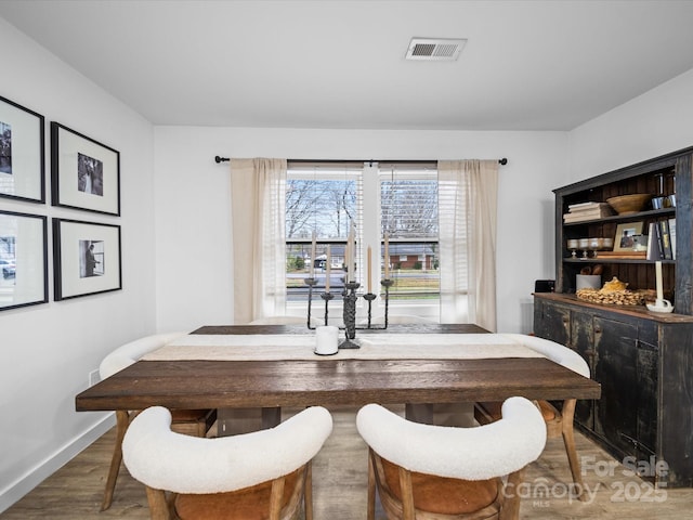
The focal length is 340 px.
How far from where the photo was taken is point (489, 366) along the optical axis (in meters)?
1.61

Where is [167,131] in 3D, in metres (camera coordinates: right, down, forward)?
(-1.67, -1.20, 3.18)

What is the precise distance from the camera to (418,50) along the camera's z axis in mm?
2010

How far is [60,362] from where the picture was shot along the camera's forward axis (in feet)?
6.97

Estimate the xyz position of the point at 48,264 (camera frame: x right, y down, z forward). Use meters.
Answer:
(-1.78, 0.03, 2.03)

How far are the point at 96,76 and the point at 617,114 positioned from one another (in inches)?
156

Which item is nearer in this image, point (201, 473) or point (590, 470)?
point (201, 473)

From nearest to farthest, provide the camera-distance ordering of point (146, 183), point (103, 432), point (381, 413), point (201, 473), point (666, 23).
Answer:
point (201, 473)
point (381, 413)
point (666, 23)
point (103, 432)
point (146, 183)

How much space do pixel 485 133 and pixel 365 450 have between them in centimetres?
297

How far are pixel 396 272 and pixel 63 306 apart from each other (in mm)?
2601

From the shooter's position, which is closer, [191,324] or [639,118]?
[639,118]

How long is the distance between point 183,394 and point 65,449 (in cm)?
156

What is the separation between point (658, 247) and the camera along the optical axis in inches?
82.4

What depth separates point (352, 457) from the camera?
7.20 ft

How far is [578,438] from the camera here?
2436 millimetres

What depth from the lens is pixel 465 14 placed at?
1.71 metres

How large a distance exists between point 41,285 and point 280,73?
195 centimetres

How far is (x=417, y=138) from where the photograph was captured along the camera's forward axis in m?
3.29

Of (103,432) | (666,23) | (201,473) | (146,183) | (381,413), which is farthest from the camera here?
(146,183)

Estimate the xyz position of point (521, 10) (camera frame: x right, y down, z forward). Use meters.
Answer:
(0.87, -1.24, 1.69)

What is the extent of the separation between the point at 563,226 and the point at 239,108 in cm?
290

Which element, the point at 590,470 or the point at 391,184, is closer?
the point at 590,470

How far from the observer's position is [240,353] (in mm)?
1795
